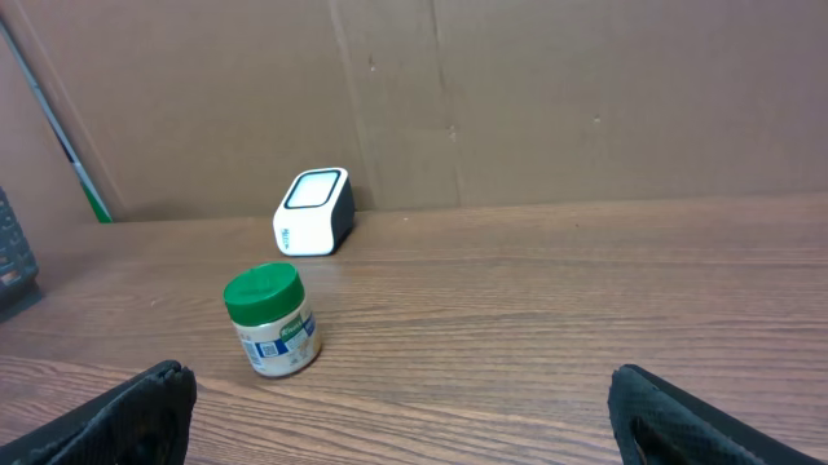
The green lid lies to the gripper's left.
The remaining forward travel before the fingers are even with the green lid is 22.5 cm.
